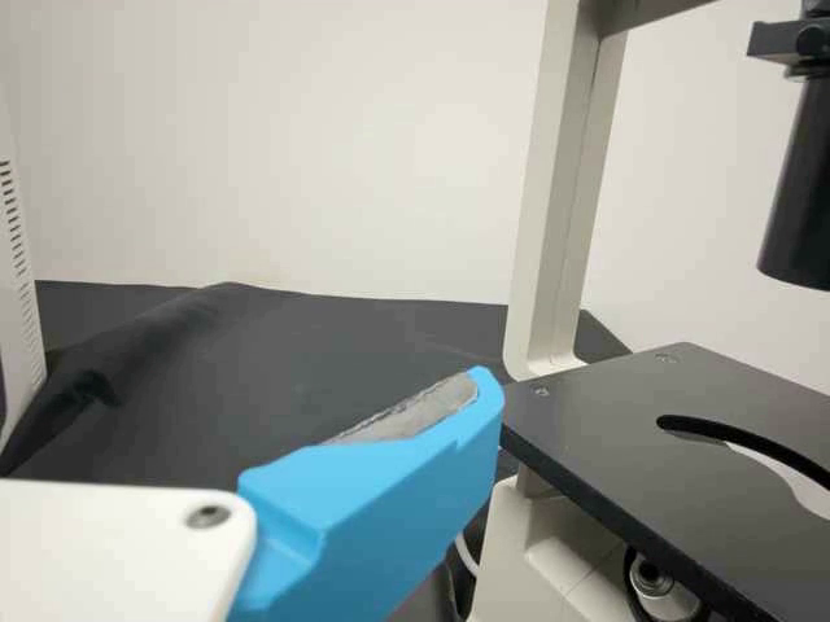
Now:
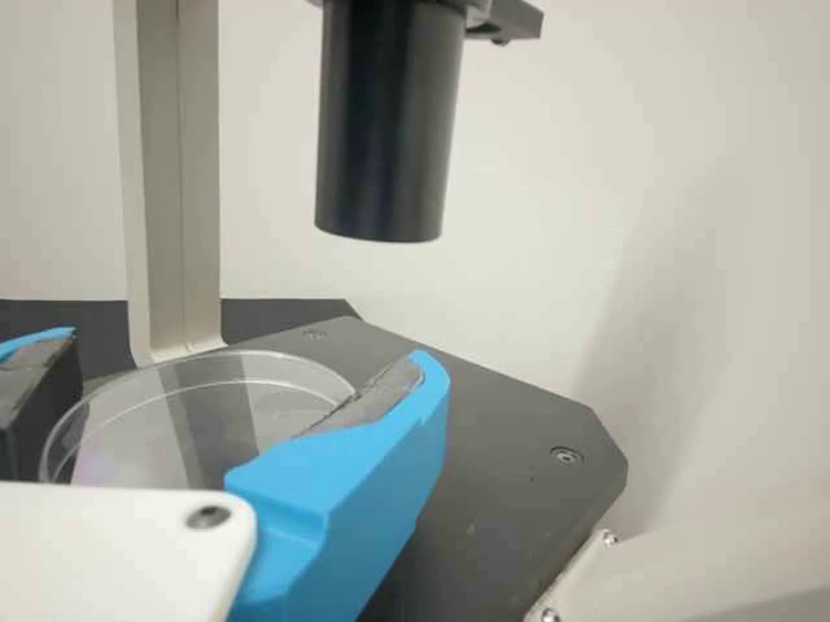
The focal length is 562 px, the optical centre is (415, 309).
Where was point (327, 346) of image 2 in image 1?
[684, 369]
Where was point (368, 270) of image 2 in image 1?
[620, 283]
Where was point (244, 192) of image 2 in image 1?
[503, 208]
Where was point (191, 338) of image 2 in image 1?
[553, 352]
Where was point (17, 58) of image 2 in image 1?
[332, 100]
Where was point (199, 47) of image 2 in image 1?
[601, 107]
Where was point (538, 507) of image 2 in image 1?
out of view
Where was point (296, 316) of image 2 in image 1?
hidden
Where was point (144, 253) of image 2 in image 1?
[535, 280]
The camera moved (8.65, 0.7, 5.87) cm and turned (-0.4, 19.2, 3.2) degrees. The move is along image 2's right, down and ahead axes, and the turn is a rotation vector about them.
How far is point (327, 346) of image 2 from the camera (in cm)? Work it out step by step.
Same point in image 1: (684, 369)
Lens distortion: small
Without the rotation = (684, 369) rotated by (0.4, -19.2, -3.2) degrees = (480, 351)
Shift in x = 480 − 327 = 153 px
Pixels from centre = 480 − 415 = 65 px
Depth = (focal length × move right − pixels from centre × move ahead) / shift = (562 × 8.65 − 65 × 5.87) / 153 = (4861.3 − 381.55) / 153 = 4479.75 / 153 = 29.3 cm
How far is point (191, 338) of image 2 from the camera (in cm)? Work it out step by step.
Same point in image 1: (553, 352)
Lens distortion: small
Without the rotation = (553, 352) rotated by (0.4, -19.2, -3.2) degrees = (364, 345)
Shift in x = 364 − 191 = 173 px
Pixels from centre = 364 − 415 = -51 px
Depth = (focal length × move right − pixels from centre × move ahead) / shift = (562 × 8.65 − (-51) × 5.87) / 173 = (4861.3 − (-299.37)) / 173 = 5160.67 / 173 = 29.8 cm
